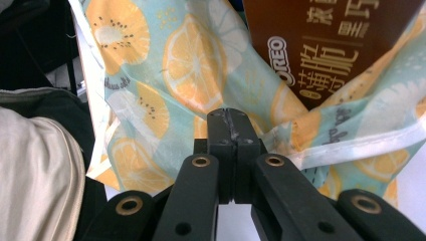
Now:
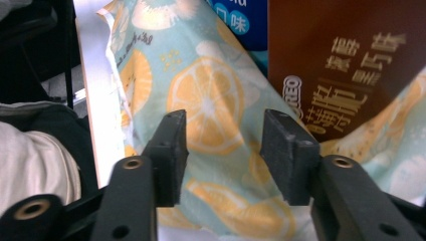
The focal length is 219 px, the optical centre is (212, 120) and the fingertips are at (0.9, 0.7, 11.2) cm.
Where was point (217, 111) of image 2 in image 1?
[202, 69]
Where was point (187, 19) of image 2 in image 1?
out of view
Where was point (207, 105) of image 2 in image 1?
[196, 64]
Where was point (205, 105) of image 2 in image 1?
[195, 64]
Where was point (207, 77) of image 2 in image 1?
[195, 35]
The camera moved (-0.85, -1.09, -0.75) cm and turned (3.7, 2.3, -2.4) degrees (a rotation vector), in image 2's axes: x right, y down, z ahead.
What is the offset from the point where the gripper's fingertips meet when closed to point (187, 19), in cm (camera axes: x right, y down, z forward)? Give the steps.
In image 1: out of view, so can't triangulate
Depth by eye ~ 13.8 cm
Right of the camera = (x - centre x) * depth / focal length = (187 - 212) * 13.8 / 219 = -1.6 cm
Down from the camera = (y - centre y) * depth / focal length = (19 - 120) * 13.8 / 219 = -6.4 cm
From the fingertips = (right, down, depth) - fingertips = (-1.6, -6.4, 13.8) - (0.9, 0.7, 11.2) = (-2.5, -7.1, 2.6) cm
If I closed now, would that point be between the fingertips? no
